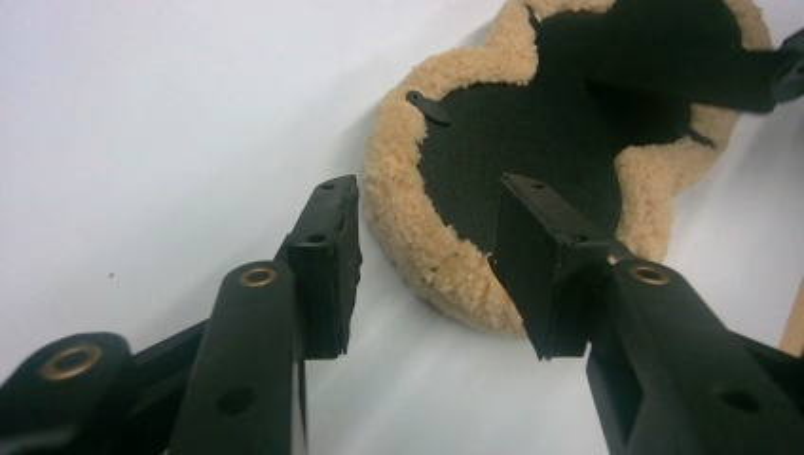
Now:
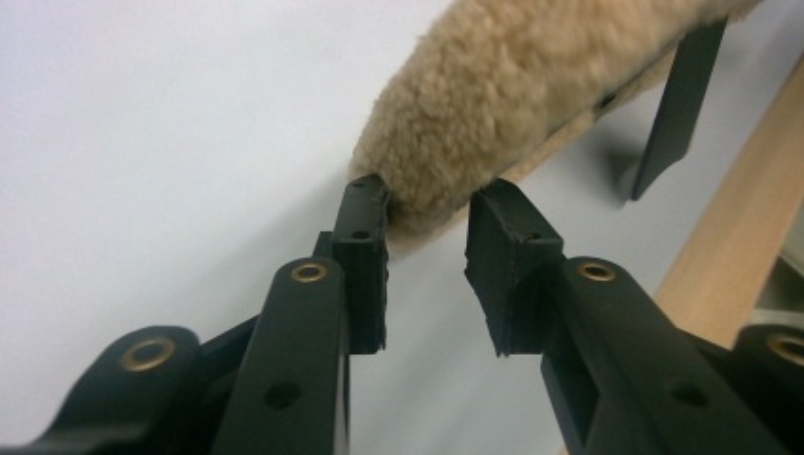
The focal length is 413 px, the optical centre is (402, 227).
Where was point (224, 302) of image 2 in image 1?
[375, 403]
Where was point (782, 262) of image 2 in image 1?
out of view
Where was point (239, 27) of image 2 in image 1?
[343, 80]
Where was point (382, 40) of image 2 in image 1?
hidden
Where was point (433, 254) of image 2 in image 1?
hidden
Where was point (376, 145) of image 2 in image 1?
moved
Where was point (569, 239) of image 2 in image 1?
hidden
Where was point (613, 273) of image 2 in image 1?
on the gripper
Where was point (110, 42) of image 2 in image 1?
[216, 98]
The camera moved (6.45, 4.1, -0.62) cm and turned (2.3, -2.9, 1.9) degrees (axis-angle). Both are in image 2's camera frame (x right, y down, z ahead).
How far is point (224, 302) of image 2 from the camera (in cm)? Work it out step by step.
In image 1: (375, 403)
Lens distortion: small
Corrected for the turn = (375, 403) rotated by (-2.3, 2.9, -1.9) degrees = (402, 423)
Shift in x = 402 - 224 = 178 px
Pixels from centre = 402 - 402 = 0 px
Depth = (focal length × move right - pixels from centre × move ahead) / shift = (413 × 6.45 - 0 × (-0.62)) / 178 = (2663.85 - 0) / 178 = 2663.85 / 178 = 15.0 cm
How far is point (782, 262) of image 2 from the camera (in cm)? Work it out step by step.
In image 1: out of view, so can't triangulate
Depth ≈ 24.6 cm
